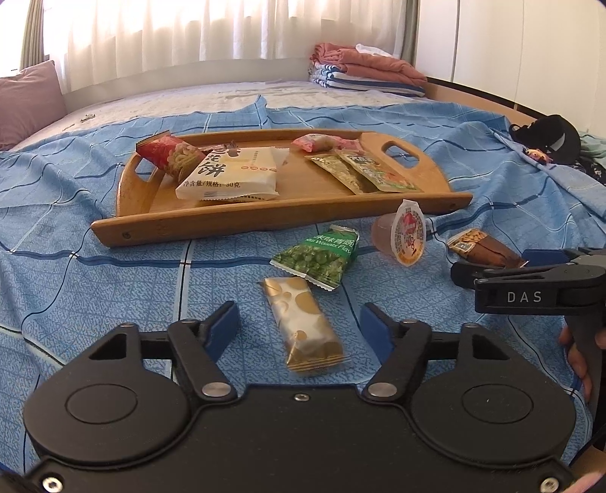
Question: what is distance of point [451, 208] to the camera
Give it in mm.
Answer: Somewhere near 272 mm.

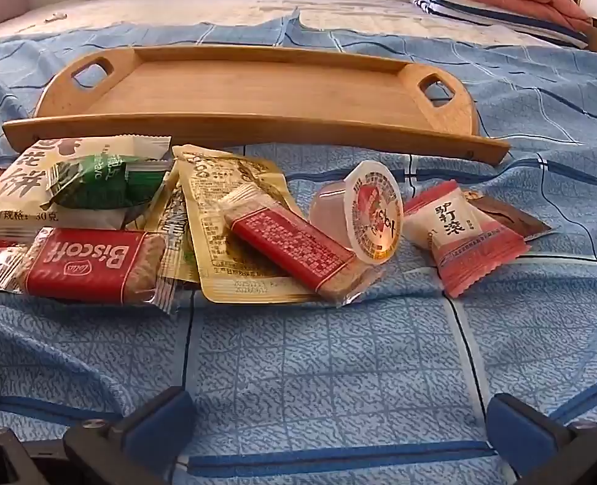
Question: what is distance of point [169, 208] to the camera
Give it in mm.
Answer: Somewhere near 213 mm.

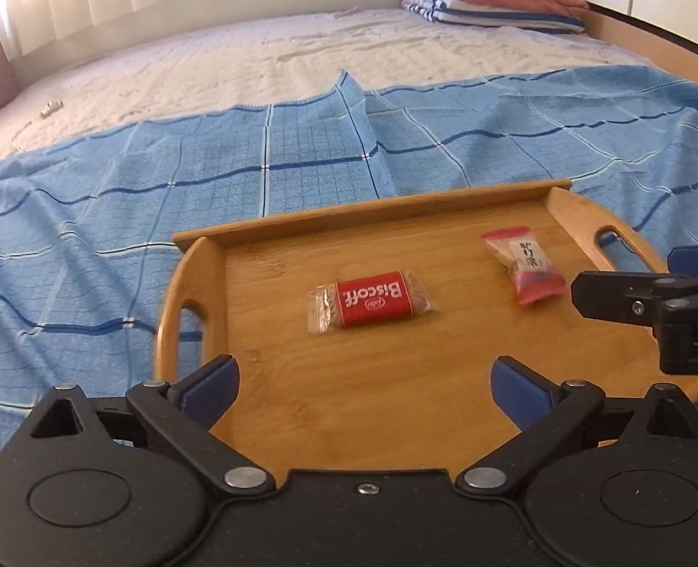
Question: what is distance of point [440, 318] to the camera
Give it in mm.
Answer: Somewhere near 268 mm.

